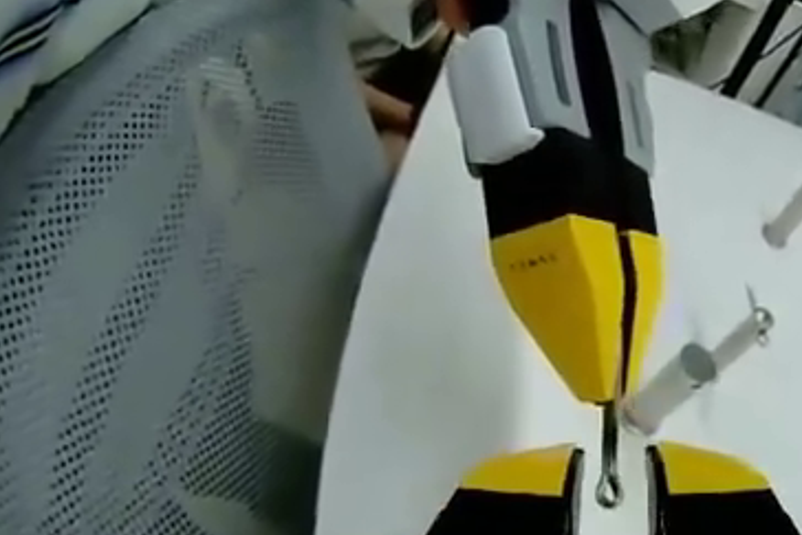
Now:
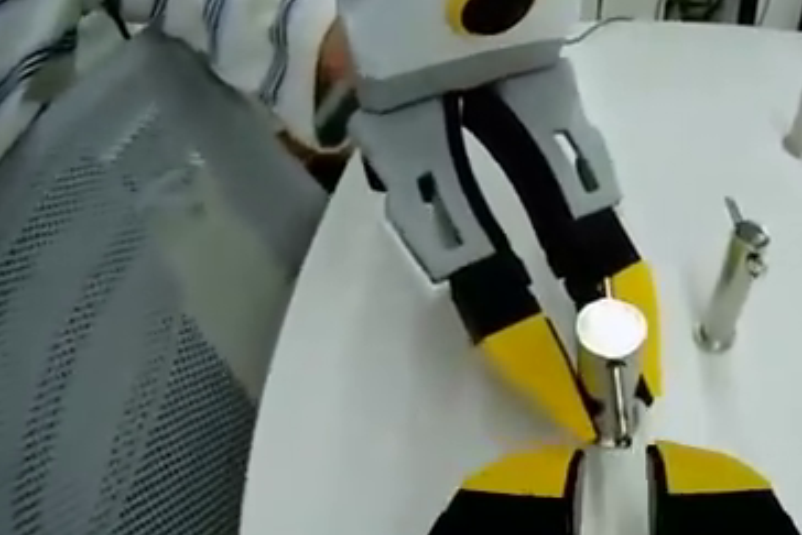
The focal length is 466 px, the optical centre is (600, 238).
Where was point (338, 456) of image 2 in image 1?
[420, 420]
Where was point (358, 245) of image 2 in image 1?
[426, 229]
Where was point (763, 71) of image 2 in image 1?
[748, 154]
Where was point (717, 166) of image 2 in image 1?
[712, 236]
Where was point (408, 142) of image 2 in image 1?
moved
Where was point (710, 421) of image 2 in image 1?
[696, 429]
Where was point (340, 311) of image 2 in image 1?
[414, 289]
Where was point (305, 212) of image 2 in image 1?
[369, 180]
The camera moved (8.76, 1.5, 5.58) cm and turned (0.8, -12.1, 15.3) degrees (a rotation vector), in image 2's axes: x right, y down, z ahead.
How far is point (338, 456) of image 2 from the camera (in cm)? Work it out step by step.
Same point in image 1: (420, 420)
Lens distortion: too large to triangulate
Estimated depth ≈ 14.9 cm
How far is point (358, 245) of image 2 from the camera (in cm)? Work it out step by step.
Same point in image 1: (426, 229)
Lens distortion: too large to triangulate
Estimated depth ≈ 23.0 cm
